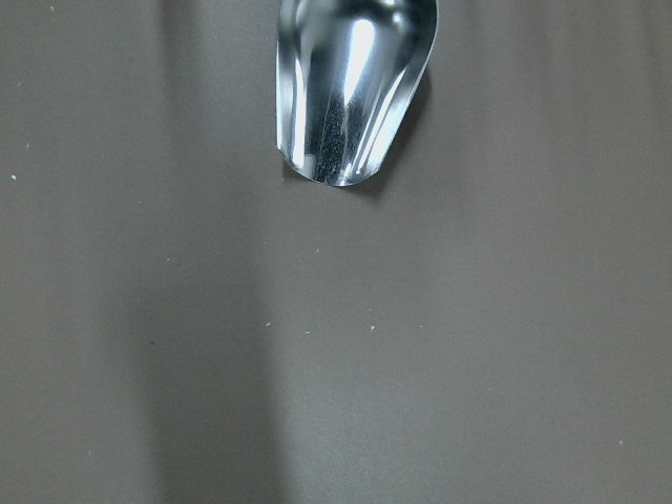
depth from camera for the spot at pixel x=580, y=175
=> 33.2 centimeters.
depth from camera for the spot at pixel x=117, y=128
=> 33.1 centimeters.
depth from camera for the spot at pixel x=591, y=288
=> 33.2 centimeters.
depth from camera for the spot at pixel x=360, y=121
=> 31.0 centimeters.
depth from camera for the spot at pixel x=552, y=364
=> 33.2 centimeters.
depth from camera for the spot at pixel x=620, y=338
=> 33.2 centimeters.
